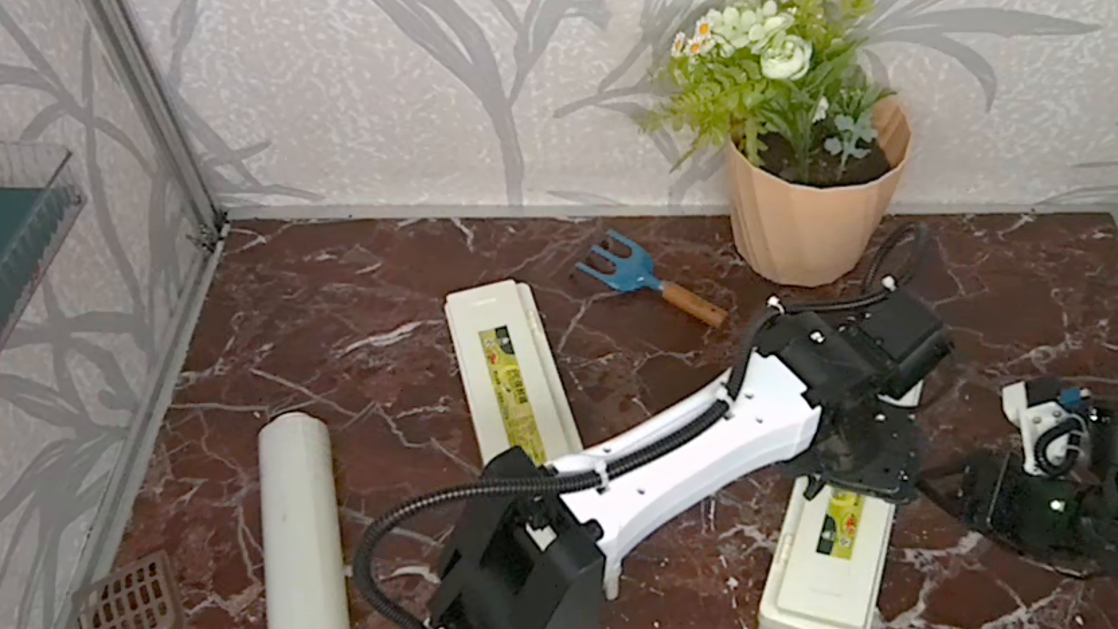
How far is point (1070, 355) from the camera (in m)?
1.10
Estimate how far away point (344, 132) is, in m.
1.18
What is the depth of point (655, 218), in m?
1.23
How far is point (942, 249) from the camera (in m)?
1.20
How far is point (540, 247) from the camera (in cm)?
119.9
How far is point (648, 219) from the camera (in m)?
1.23
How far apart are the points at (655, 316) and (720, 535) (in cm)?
28.1
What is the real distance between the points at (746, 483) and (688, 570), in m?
0.11
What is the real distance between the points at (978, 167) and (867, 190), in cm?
29.0
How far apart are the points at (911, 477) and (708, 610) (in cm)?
23.7
